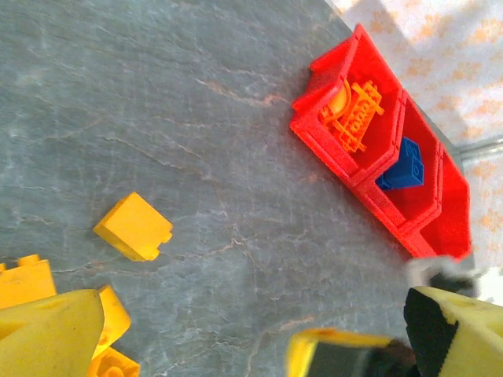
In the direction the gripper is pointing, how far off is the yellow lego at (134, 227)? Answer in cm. 10.9 centimetres in the pointing direction.
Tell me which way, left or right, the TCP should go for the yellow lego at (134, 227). Confirmed: left.
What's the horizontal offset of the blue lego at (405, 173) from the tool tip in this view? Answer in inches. 8.2 inches to the right, more or less.
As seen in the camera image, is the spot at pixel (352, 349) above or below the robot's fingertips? In the camera image, the spot at pixel (352, 349) is below the robot's fingertips.
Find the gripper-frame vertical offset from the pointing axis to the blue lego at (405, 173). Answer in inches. It's 3.5 inches down in the gripper's frame.
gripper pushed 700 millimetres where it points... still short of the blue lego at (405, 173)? No.
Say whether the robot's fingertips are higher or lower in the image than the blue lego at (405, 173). The robot's fingertips are lower in the image.
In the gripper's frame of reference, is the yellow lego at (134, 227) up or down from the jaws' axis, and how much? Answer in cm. It's 4.4 centimetres down in the gripper's frame.
